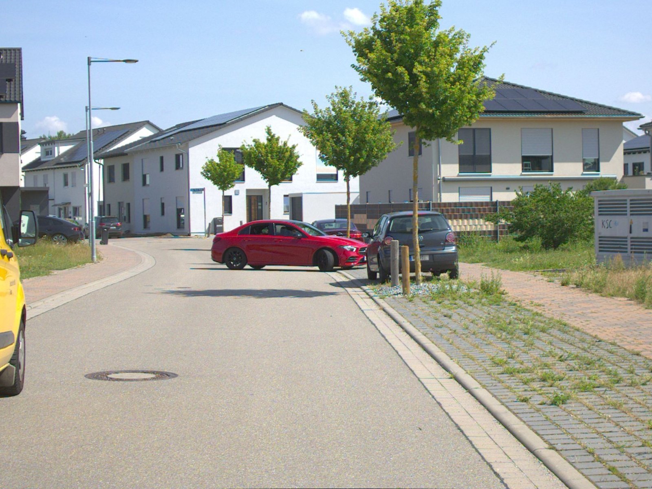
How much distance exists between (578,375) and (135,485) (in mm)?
5676

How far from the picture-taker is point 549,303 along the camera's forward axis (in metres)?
21.1

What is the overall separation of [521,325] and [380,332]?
5.88ft

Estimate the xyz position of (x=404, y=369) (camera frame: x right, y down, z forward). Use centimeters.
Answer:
(77, 122, 1368)

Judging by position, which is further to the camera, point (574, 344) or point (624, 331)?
point (624, 331)

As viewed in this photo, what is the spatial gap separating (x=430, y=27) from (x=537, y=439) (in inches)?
645

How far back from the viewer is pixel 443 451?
896 cm

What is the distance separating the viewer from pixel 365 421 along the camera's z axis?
10.3 metres

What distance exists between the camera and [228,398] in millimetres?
11516

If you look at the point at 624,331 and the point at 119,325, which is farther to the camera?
the point at 119,325

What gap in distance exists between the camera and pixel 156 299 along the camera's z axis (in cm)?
2381

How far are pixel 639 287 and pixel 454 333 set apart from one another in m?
5.99

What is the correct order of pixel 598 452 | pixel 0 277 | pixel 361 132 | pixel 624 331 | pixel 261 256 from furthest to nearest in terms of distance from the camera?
pixel 361 132 > pixel 261 256 > pixel 624 331 > pixel 0 277 > pixel 598 452

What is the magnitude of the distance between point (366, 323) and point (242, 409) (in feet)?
28.0

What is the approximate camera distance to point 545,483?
8049 millimetres

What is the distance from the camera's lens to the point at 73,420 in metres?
10.3

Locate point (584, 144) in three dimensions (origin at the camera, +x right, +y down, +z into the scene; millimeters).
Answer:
(12400, -4766, 66786)

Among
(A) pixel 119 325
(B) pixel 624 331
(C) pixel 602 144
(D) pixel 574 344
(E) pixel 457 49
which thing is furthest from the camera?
(C) pixel 602 144

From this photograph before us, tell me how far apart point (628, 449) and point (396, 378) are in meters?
4.32

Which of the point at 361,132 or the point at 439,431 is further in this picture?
the point at 361,132

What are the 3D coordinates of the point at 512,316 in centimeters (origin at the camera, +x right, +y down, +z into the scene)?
(253, 96, 1888)

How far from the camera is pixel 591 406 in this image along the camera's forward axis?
10.8m

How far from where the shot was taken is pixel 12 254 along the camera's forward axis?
33.2ft
